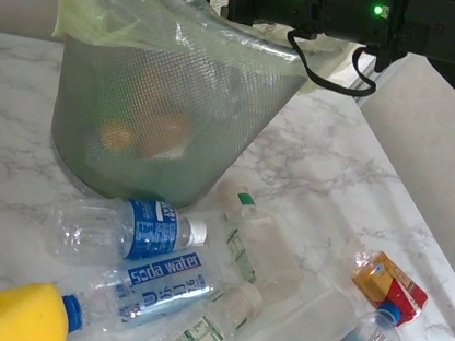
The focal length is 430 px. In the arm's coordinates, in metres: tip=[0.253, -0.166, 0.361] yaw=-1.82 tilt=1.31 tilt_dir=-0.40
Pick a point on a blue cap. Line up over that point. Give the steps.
Blue cap: at (76, 316)
Where the gripper would land: below the picture
Error right in the picture: about -0.011 m
Error up in the picture: about 0.116 m
Picture right, in the arm's axes = (cos(yaw), sin(yaw)) = (cos(-1.82), sin(-1.82)) = (-0.247, -0.969)
Picture up, in the arm's axes = (-sin(yaw), cos(yaw)) = (0.969, -0.247)
Move = error right * picture right + error up * picture up = -0.011 * (-0.247, -0.969) + 0.116 * (0.969, -0.247) = (0.115, -0.018) m
Target = tip + move = (0.253, -0.166) + (0.115, -0.018) = (0.368, -0.184) m
Length of the move = sqrt(0.115^2 + (-0.018)^2) = 0.116 m
Lined up already (within 0.02 m)? 0.116 >= 0.02, so no
